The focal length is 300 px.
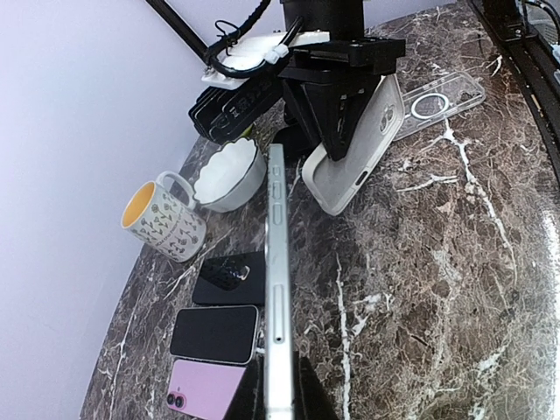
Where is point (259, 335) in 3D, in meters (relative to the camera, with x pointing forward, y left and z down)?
(0.314, 0.015, 0.138)

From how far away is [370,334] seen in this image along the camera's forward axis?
0.245 meters

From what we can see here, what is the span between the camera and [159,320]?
1.420 ft

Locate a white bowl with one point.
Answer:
(230,175)

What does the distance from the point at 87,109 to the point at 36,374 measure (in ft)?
1.880

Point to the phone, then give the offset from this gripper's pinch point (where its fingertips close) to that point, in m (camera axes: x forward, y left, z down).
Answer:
(277,279), offset (-0.002, 0.001, -0.033)

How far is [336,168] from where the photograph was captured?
0.865 ft

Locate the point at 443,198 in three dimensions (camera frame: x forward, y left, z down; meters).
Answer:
(0.274, -0.175, -0.013)

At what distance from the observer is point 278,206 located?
11.7 cm

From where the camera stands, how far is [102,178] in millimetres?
588

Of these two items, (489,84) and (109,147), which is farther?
(109,147)

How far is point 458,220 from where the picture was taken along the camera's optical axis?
0.251 meters

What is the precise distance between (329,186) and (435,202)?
11.6cm

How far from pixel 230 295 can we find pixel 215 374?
10.1 cm

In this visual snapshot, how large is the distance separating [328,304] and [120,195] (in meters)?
0.535

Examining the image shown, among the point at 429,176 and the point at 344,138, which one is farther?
the point at 429,176

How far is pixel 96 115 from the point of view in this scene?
0.581 metres

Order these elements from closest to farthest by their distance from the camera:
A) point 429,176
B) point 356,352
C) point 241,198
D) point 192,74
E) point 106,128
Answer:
point 356,352, point 429,176, point 241,198, point 106,128, point 192,74

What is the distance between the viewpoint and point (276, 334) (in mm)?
76
